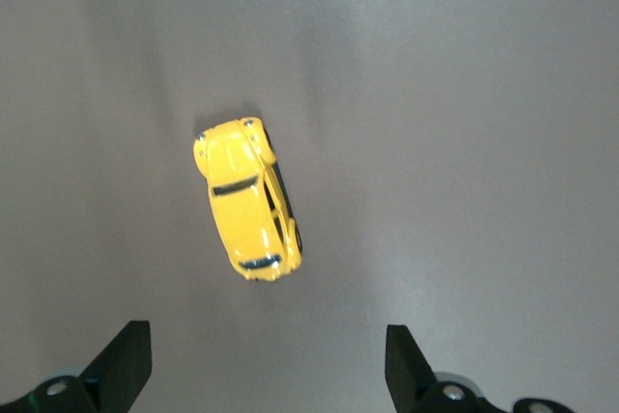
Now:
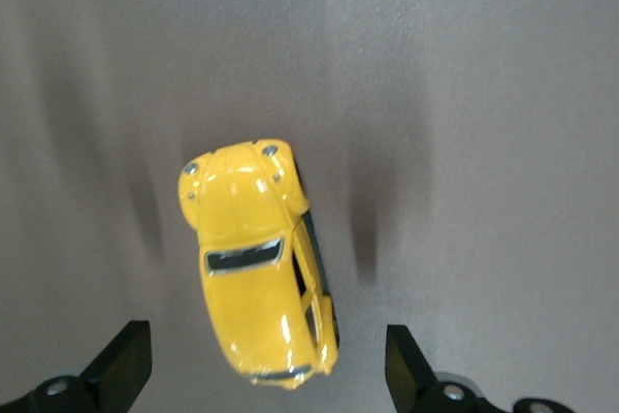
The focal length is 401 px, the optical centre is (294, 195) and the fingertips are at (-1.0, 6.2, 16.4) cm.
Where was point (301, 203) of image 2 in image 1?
[270, 156]
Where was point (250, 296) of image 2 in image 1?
[239, 209]
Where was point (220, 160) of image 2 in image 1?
[218, 131]
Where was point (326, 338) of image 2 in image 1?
[291, 244]
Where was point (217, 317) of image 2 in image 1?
[220, 223]
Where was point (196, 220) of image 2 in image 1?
[205, 168]
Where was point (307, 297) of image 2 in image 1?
[276, 211]
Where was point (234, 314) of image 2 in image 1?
[231, 220]
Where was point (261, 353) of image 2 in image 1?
[249, 245]
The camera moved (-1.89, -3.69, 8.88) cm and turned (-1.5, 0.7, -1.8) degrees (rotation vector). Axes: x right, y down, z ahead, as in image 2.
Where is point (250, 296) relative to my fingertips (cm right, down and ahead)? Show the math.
In image 1: (239, 209)
Lens distortion: small
Without the rotation = (239, 209) rotated by (1.5, -0.7, 1.8) degrees = (234, 197)
Disparity in y = 197 - 296 = -99 px
Pixels from centre = 197 - 195 = 2 px
Depth = (focal length × move down - pixels from centre × move ahead) / disparity = (401 × (-3.69) - 2 × 8.88) / (-99) = (-1479.69 - 17.76) / (-99) = -1497.45 / (-99) = 15.1 cm
Right of the camera = (x - centre x) × depth / focal length = (250 - 294) × 15.1 / 401 = -1.7 cm
Down from the camera = (y - centre y) × depth / focal length = (296 - 195) × 15.1 / 401 = 3.8 cm
Offset = (right, down, depth) - fingertips = (-1.7, 3.8, 15.1) - (-1.0, 6.2, 16.4) = (-0.7, -2.4, -1.3) cm
Would closing now pinch that exact spot? no
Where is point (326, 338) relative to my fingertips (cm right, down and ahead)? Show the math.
In image 1: (291, 244)
Lens distortion: small
Without the rotation = (291, 244) rotated by (1.5, -0.7, 1.8) degrees = (285, 233)
Disparity in y = 233 - 338 = -105 px
Pixels from centre = 233 - 195 = 38 px
Depth = (focal length × move down - pixels from centre × move ahead) / disparity = (401 × (-3.69) - 38 × 8.88) / (-105) = (-1479.69 - 337.44) / (-105) = -1817.13 / (-105) = 17.3 cm
Right of the camera = (x - centre x) × depth / focal length = (326 - 294) × 17.3 / 401 = 1.4 cm
Down from the camera = (y - centre y) × depth / focal length = (338 - 195) × 17.3 / 401 = 6.2 cm
Offset = (right, down, depth) - fingertips = (1.4, 6.2, 17.3) - (-1.0, 6.2, 16.4) = (2.4, 0.0, 0.9) cm
Would closing now pinch that exact spot? maybe
